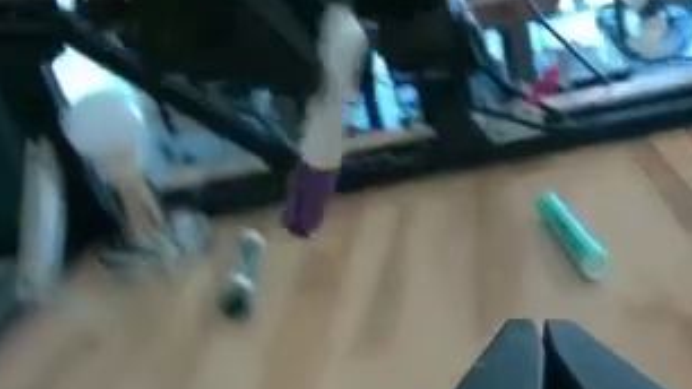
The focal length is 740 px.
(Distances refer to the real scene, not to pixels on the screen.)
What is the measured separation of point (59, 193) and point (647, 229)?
0.52 metres

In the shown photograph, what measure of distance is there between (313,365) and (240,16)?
0.27 meters

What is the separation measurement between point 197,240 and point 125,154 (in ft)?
0.30

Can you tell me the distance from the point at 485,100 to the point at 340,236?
0.21 m

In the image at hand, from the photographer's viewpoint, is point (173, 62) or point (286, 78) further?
point (173, 62)

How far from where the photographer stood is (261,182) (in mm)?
748

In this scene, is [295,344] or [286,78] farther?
[295,344]

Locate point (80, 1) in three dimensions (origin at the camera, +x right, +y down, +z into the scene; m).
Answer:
(-0.082, -0.061, 0.256)

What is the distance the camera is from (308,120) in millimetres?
221

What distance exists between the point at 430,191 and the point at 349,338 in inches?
8.95

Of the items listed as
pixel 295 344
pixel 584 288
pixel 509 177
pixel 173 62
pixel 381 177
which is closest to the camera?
pixel 173 62

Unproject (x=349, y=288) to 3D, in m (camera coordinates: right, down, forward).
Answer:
(0.004, 0.067, 0.531)

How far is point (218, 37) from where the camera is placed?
0.801 feet

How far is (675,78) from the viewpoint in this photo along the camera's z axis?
723 mm

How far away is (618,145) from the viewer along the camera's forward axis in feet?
2.13

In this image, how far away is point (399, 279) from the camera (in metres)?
0.53

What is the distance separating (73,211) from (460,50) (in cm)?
39.0

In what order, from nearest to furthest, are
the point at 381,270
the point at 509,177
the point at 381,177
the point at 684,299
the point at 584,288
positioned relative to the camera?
1. the point at 684,299
2. the point at 584,288
3. the point at 381,270
4. the point at 509,177
5. the point at 381,177

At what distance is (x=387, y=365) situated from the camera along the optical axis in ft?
1.41

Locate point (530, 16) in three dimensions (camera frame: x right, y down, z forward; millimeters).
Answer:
(429, -413, 1691)

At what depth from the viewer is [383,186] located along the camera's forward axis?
27.90 inches

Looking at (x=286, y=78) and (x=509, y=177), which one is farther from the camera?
(x=509, y=177)

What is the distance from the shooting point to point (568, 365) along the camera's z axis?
8.4 centimetres
